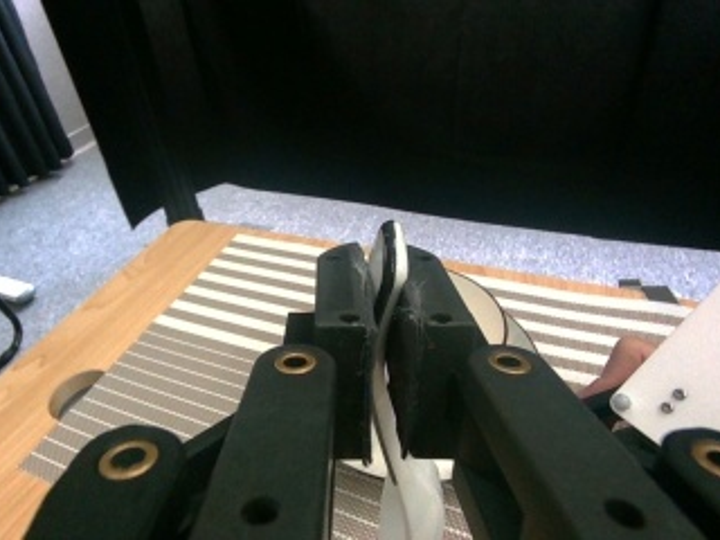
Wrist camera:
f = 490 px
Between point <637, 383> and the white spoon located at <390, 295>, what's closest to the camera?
the white spoon located at <390, 295>
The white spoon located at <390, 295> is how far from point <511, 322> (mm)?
around 295 mm
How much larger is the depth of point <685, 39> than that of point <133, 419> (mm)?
around 614 mm
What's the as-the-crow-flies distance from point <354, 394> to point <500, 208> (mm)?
around 1299 mm
